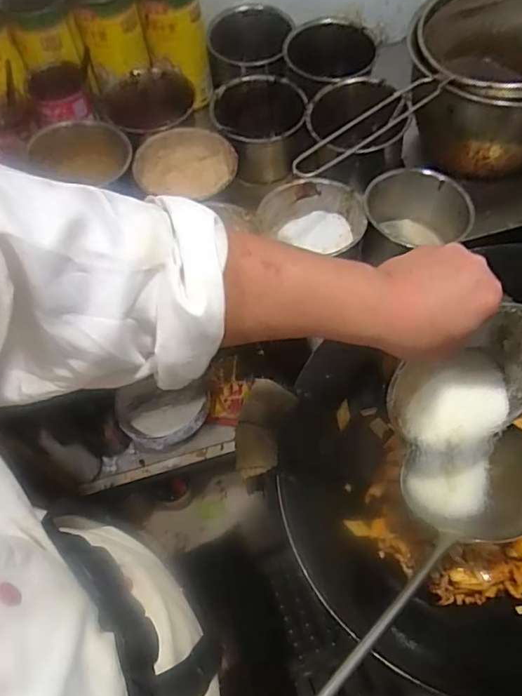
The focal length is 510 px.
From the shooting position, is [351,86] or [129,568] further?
[351,86]

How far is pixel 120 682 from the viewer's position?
268 mm

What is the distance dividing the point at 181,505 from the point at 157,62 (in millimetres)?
1025

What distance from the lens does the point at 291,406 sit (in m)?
0.541

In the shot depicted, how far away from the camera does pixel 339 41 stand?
998 mm

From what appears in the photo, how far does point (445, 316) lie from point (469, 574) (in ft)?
1.004

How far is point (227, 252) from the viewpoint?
336mm

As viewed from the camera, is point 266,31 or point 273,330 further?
point 266,31

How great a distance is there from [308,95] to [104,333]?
0.817 metres

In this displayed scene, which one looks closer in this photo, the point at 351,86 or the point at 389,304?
the point at 389,304

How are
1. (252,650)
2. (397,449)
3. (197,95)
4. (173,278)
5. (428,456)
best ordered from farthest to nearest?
(252,650) > (197,95) > (397,449) > (428,456) > (173,278)

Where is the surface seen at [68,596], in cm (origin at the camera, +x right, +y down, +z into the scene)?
(-11.1, 14.5, 27.6)

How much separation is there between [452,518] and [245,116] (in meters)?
0.781

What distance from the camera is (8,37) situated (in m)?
0.926

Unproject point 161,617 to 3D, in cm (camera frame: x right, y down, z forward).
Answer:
(-7.0, 19.1, 32.8)

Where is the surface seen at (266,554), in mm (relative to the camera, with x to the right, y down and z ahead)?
(20, 574, 1307)

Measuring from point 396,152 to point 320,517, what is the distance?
638 millimetres

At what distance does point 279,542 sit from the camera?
4.341ft

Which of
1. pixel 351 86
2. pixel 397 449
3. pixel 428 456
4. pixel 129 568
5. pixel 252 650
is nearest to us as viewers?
pixel 129 568

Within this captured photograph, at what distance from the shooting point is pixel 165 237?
1.051ft

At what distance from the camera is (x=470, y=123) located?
31.72 inches

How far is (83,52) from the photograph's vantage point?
93.1cm

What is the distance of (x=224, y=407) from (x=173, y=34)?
2.060 feet
